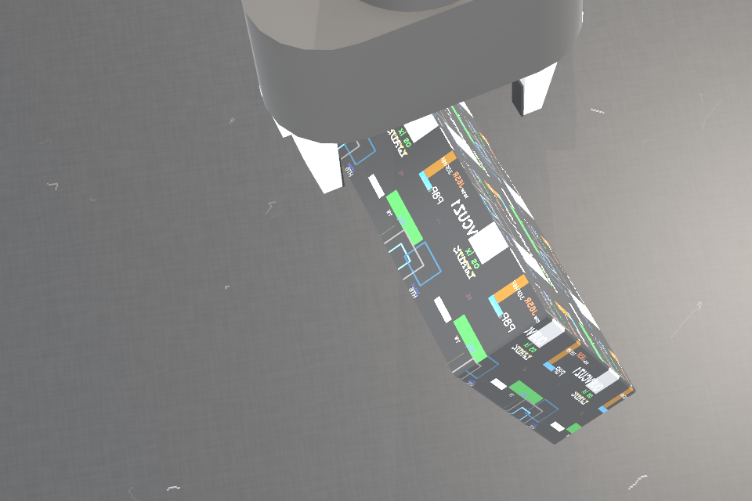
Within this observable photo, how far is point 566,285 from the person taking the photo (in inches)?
23.98

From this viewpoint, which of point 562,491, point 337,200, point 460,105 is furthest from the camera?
point 337,200

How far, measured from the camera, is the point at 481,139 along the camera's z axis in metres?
0.651

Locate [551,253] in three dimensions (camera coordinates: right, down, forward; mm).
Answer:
(66, 1, 628)

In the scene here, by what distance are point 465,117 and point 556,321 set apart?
142mm

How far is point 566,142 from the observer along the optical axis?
31.95 inches

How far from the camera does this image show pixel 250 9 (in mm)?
510

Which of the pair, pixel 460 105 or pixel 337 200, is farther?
pixel 337 200

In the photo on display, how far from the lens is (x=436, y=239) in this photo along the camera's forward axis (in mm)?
554

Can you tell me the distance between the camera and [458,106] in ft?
2.142

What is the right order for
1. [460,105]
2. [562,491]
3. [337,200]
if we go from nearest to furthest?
[460,105], [562,491], [337,200]

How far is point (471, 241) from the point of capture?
547mm

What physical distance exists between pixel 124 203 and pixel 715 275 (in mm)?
284

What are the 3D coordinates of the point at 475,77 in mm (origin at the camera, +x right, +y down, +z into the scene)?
(32, -56, 536)

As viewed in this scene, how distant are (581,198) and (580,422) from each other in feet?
0.722

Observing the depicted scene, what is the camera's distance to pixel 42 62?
0.830 m

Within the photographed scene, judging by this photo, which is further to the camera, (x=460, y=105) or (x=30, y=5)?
(x=30, y=5)

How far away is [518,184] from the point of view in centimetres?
80.3

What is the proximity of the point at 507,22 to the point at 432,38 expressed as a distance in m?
0.026

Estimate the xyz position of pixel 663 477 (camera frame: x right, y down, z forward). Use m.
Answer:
(0.129, 0.102, 0.749)

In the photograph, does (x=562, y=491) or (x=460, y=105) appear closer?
(x=460, y=105)

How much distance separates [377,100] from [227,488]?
28.0 cm
